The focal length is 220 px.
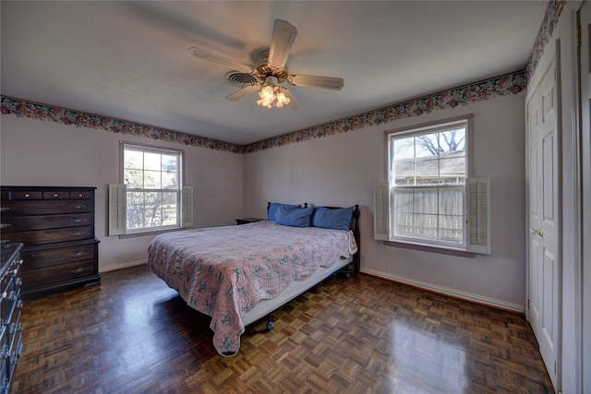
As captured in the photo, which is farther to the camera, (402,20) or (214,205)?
(214,205)

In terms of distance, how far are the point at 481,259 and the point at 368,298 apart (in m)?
1.30

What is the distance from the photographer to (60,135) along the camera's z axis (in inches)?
122

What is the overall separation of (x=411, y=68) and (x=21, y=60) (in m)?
3.58

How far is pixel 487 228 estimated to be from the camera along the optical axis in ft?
7.79

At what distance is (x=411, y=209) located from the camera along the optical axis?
9.80 feet

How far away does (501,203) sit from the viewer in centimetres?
233

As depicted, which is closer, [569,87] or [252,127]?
[569,87]

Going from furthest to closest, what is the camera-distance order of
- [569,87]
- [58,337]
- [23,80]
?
[23,80], [58,337], [569,87]

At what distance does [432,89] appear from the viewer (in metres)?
2.62

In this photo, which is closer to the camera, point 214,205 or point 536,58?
point 536,58

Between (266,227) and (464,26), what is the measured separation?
3109 millimetres

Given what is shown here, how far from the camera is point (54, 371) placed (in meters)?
1.51

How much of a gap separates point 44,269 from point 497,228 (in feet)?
16.8

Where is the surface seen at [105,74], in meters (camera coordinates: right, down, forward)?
(-1.89, -1.22, 2.20)

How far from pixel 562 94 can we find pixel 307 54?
1.68m

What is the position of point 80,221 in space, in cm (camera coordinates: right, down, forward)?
(-278, 32, 287)

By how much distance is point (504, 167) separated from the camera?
231cm

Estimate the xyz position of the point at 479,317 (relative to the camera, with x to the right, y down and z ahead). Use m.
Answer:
(1.80, 1.18, 2.15)

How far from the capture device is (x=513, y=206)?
2.27 m

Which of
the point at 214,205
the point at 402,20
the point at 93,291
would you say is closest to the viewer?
the point at 402,20

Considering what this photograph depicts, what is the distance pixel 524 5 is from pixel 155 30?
255 centimetres

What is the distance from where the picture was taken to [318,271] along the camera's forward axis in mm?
2607
